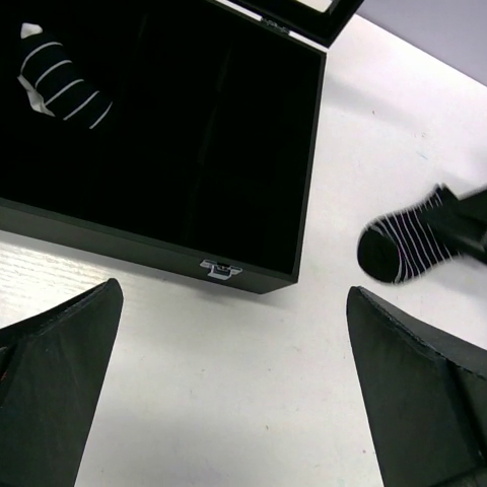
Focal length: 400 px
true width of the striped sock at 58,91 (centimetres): 4.8
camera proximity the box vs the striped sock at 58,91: striped sock
